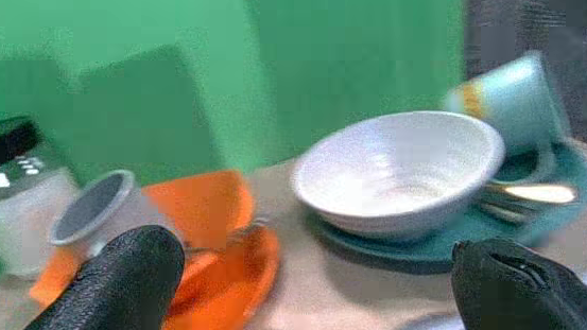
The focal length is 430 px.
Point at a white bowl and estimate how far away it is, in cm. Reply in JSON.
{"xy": [391, 176], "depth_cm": 38.1}
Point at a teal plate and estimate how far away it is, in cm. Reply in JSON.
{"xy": [429, 255], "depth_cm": 31.6}
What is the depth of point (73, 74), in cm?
44.9
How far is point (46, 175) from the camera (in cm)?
43.9
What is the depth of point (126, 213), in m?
0.323
